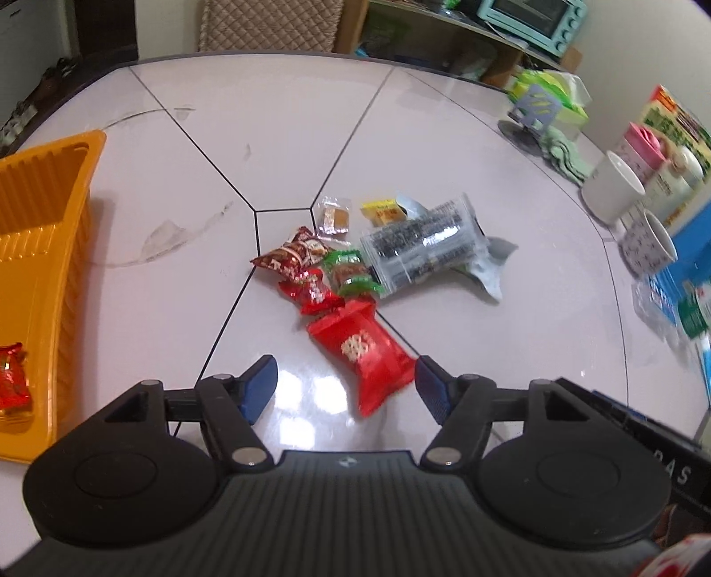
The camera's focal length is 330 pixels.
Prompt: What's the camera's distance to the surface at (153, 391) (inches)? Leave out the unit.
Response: 3.2

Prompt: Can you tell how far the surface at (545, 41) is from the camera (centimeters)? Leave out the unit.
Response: 84.1

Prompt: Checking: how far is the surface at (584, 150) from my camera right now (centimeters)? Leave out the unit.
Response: 52.4

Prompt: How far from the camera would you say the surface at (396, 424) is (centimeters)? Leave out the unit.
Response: 18.9

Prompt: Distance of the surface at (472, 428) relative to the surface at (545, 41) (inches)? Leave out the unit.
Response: 56.1

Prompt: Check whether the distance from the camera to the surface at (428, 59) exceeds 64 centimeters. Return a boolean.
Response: True

